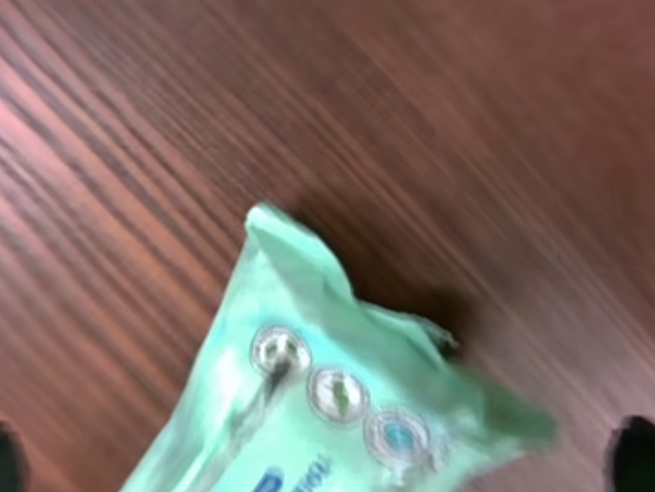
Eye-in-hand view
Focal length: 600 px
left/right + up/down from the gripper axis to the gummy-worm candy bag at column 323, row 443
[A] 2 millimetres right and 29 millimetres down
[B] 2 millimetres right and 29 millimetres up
A

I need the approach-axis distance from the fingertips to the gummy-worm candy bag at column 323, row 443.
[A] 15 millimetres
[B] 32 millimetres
B

